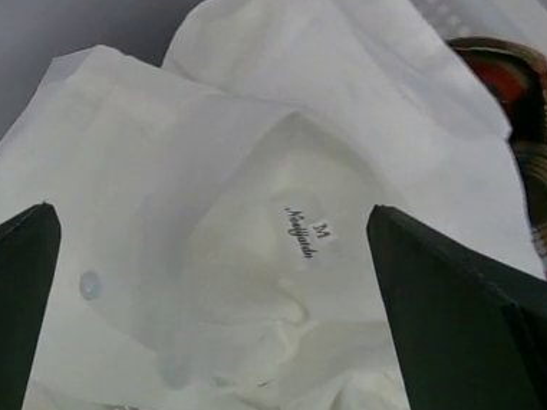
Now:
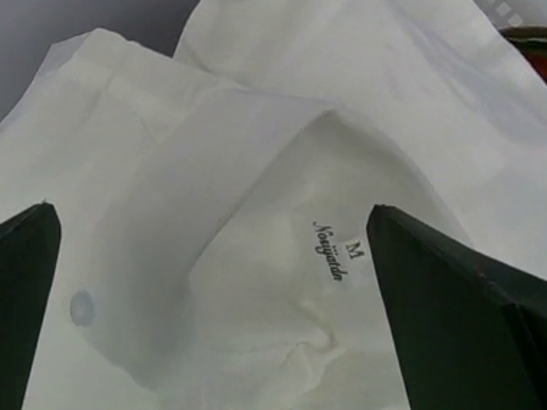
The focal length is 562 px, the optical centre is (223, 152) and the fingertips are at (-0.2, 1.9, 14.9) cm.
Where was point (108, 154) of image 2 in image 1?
[109, 152]
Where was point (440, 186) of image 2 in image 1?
[393, 176]
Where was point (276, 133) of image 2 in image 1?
[250, 128]
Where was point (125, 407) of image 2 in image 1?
[127, 370]
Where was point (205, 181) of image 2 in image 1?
[192, 170]
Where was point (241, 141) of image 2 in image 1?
[221, 136]
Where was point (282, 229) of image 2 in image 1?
[258, 215]
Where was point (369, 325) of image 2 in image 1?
[338, 298]
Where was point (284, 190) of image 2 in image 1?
[260, 181]
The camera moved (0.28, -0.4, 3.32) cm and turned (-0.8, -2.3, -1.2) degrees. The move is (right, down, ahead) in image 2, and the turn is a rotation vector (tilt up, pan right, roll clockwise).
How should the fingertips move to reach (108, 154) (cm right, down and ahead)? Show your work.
In image 1: (109, 152)
Lens distortion: small
Without the rotation = (109, 152) rotated by (0.8, 2.3, 1.2) degrees = (132, 142)
Shift in x = 132 - 108 = 24 px
Pixels from centre = 132 - 223 = -91 px
Depth = (focal length × move right - pixels from centre × move ahead) / shift = (562 × 0.28 - (-91) × 3.32) / 24 = (157.36 - (-302.12)) / 24 = 459.48 / 24 = 19.1 cm
Right of the camera = (x - centre x) × depth / focal length = (108 - 223) × 19.1 / 562 = -3.9 cm
Down from the camera = (y - centre y) × depth / focal length = (154 - 152) × 19.1 / 562 = 0.1 cm
Offset = (right, down, depth) - fingertips = (-3.9, 0.1, 19.1) - (-0.2, 1.9, 14.9) = (-3.7, -1.8, 4.2) cm
Would the fingertips close on that exact spot? no
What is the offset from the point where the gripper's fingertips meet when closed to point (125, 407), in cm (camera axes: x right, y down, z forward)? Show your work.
In image 1: (127, 370)
Lens distortion: small
Without the rotation = (127, 370) rotated by (0.8, 2.3, 1.2) degrees = (146, 358)
Shift in y = 358 - 407 = -49 px
Pixels from centre = 358 - 152 = 206 px
Depth = (focal length × move down - pixels from centre × move ahead) / shift = (562 × (-0.4) - 206 × 3.32) / (-49) = (-224.8 - 683.92) / (-49) = -908.72 / (-49) = 18.5 cm
Right of the camera = (x - centre x) × depth / focal length = (125 - 223) × 18.5 / 562 = -3.2 cm
Down from the camera = (y - centre y) × depth / focal length = (407 - 152) × 18.5 / 562 = 8.4 cm
Offset = (right, down, depth) - fingertips = (-3.2, 8.4, 18.5) - (-0.2, 1.9, 14.9) = (-3.0, 6.5, 3.6) cm
Would the fingertips close on that exact spot? no
